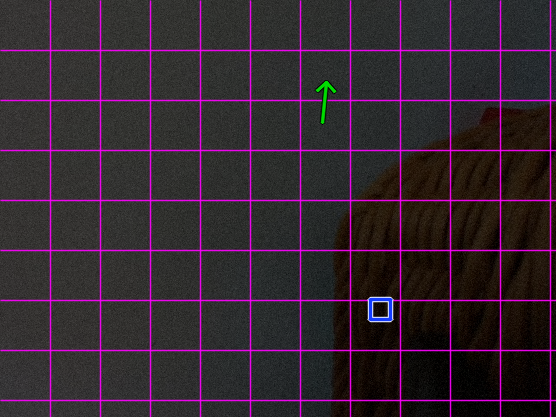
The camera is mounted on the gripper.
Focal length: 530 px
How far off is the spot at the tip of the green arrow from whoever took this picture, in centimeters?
33.0 centimeters.
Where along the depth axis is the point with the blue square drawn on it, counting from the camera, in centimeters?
12.9 centimeters.
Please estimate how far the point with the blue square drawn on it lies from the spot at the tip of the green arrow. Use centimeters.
22.7 centimeters.
